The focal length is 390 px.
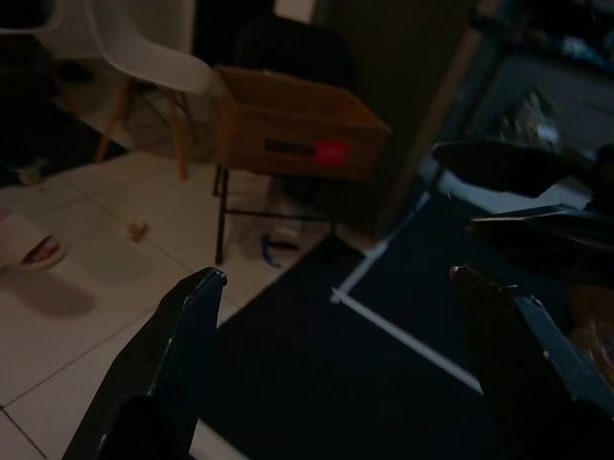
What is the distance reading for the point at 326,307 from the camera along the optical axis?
1157mm

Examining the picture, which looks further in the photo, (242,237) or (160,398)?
(242,237)

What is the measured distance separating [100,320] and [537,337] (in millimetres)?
1064

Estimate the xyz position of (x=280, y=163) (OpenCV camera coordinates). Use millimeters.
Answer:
(-77, -162, 981)

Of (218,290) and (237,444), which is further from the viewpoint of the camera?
(237,444)

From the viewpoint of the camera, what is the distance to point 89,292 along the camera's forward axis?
3.309 feet

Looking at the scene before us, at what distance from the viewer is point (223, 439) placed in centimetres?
81.5

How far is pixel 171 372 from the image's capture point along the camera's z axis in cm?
7.2

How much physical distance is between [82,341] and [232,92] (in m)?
0.74

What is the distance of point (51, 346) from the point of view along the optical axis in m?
0.88

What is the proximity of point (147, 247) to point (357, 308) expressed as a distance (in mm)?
663

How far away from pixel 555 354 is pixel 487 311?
0.064 feet

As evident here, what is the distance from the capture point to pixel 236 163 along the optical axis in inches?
37.55

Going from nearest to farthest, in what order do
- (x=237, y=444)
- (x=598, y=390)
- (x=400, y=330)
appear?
(x=598, y=390) → (x=237, y=444) → (x=400, y=330)

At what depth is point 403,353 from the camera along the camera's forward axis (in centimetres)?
108.7

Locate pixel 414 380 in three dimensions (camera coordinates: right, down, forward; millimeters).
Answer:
(271, 402, 1024)

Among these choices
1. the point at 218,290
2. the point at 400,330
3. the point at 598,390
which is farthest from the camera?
the point at 400,330

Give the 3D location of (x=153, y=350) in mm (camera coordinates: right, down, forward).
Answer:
(-29, 22, 71)

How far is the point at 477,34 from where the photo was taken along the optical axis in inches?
42.61

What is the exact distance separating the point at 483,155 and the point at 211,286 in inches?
6.23

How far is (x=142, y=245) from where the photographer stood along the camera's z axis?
1.19 m

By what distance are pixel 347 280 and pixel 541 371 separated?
1216 mm
